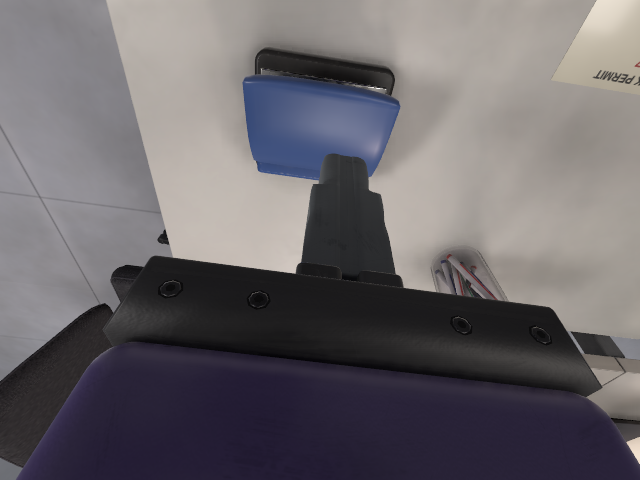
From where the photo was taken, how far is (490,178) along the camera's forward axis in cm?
31.6

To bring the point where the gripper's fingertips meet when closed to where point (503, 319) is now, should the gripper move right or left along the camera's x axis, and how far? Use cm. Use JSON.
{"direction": "right", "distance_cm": 3.1}

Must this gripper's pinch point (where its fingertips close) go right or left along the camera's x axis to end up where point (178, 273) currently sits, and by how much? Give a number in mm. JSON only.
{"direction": "left", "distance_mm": 40}

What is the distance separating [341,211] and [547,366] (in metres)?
0.070

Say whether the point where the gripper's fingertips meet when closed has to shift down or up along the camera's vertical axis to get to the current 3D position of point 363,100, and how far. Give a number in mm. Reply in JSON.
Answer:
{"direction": "up", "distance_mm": 64}

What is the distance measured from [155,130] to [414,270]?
1.130 ft

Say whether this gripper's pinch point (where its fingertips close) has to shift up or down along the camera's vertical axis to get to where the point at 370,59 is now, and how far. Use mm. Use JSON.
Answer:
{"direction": "up", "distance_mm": 120}

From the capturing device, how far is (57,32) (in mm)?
841

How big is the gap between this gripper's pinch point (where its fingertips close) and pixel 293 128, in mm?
96

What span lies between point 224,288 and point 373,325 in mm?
32

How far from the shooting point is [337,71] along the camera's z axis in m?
0.243

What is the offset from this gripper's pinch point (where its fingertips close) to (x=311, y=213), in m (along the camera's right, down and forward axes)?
(-0.013, 0.020, -0.047)

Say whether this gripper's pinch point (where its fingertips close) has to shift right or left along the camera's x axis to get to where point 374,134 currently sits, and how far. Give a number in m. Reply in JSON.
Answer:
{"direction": "right", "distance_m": 0.030}

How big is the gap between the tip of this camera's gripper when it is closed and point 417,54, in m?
0.170

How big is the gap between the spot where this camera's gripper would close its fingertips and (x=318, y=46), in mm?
160

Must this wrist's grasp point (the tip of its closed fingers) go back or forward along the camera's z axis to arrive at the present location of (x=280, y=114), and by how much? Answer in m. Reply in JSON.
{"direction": "forward", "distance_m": 0.065}

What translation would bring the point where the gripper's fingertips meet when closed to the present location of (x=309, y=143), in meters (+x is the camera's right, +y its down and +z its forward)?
(-0.018, -0.046, 0.086)

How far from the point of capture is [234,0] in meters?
0.229

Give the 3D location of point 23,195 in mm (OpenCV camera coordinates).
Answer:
(-1185, -178, 1213)

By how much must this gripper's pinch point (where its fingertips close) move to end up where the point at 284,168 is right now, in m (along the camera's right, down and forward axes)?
(-0.042, -0.036, 0.127)
